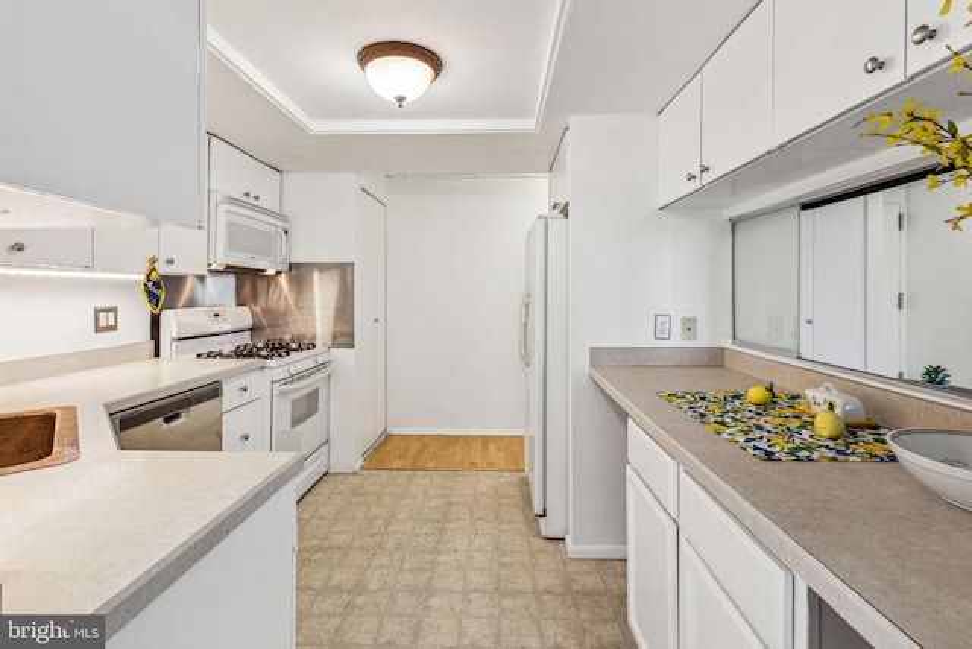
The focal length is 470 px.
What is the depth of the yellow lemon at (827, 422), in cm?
126.8
